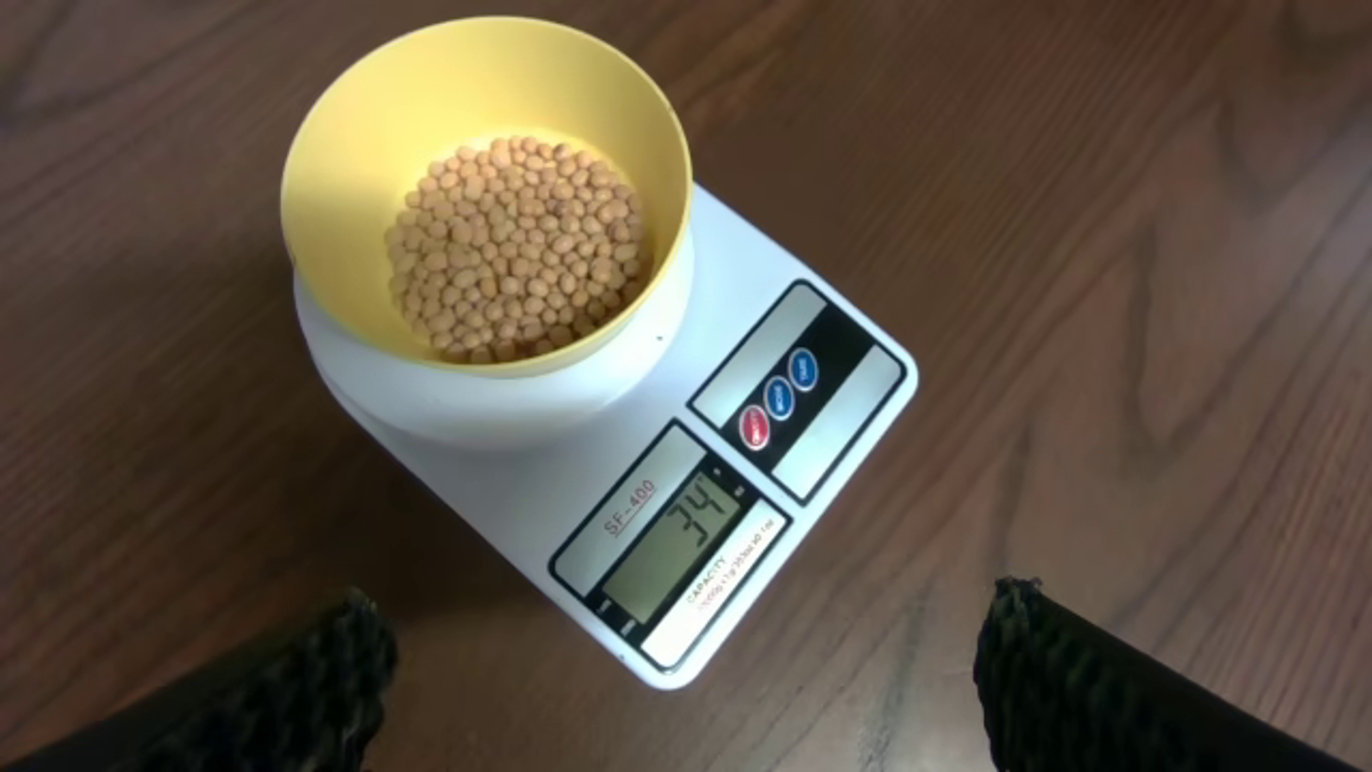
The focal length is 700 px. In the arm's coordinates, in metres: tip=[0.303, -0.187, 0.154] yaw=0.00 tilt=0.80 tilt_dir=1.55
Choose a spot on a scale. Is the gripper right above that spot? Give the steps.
Scale: pixel (729, 256)
Where the gripper would land: (678, 635)
Error right in the image ~ 0.018 m
Error up in the image ~ 0.138 m
Image right, in the arm's axes = (cos(yaw), sin(yaw)) = (cos(0.00), sin(0.00)) = (1.000, 0.000)
Image up, in the arm's axes = (-sin(yaw), cos(yaw)) = (0.000, 1.000)
Move = error right * image right + error up * image up = 0.018 * (1.000, 0.000) + 0.138 * (0.000, 1.000) = (0.018, 0.138) m
New position = tip + move = (0.303, -0.187) + (0.018, 0.138) = (0.321, -0.049) m
Distance to move = sqrt(0.018**2 + 0.138**2) = 0.139 m
Lined up (within 0.02 m)? 0.139 >= 0.02, so no
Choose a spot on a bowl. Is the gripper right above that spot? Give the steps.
Bowl: pixel (352, 129)
Where the gripper would land: (678, 635)
Error right in the image ~ -0.106 m
Error up in the image ~ 0.150 m
Image right, in the arm's axes = (cos(yaw), sin(yaw)) = (cos(0.00), sin(0.00)) = (1.000, 0.000)
Image up, in the arm's axes = (-sin(yaw), cos(yaw)) = (0.000, 1.000)
Move = error right * image right + error up * image up = -0.106 * (1.000, 0.000) + 0.150 * (0.000, 1.000) = (-0.106, 0.150) m
New position = tip + move = (0.303, -0.187) + (-0.106, 0.150) = (0.197, -0.037) m
Distance to move = sqrt((-0.106)**2 + 0.150**2) = 0.184 m
Lined up (within 0.02 m)? 0.184 >= 0.02, so no
